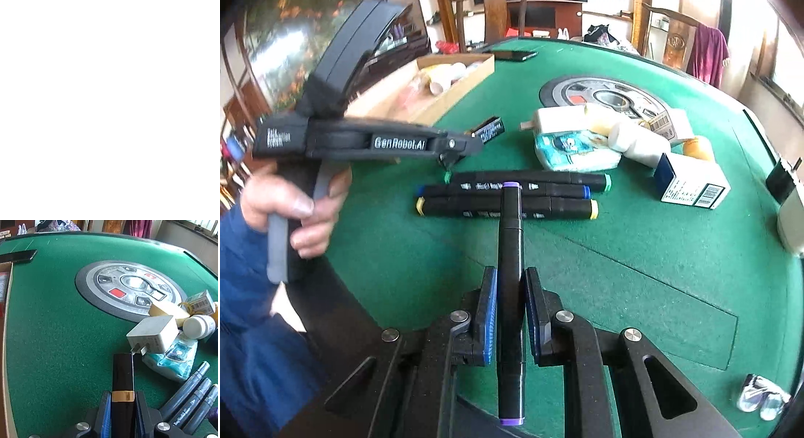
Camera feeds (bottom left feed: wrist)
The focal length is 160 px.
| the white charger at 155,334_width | 5.9 cm. |
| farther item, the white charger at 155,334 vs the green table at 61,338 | The green table. |
